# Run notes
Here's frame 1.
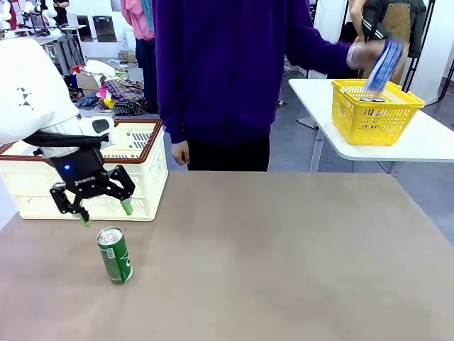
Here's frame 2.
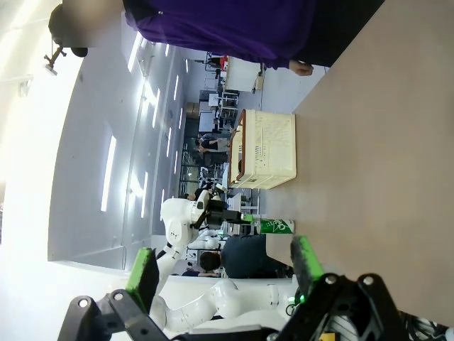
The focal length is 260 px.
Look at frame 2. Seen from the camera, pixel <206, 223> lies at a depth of 90.6 centimetres.
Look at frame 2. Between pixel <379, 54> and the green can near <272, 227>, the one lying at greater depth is the green can near <272, 227>.
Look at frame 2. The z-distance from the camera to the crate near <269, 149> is 91.7 centimetres.
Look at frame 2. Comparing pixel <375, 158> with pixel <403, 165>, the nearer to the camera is pixel <403, 165>.
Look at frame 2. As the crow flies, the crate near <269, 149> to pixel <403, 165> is 56.4 centimetres.
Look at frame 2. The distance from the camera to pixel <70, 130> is 207.3 centimetres.
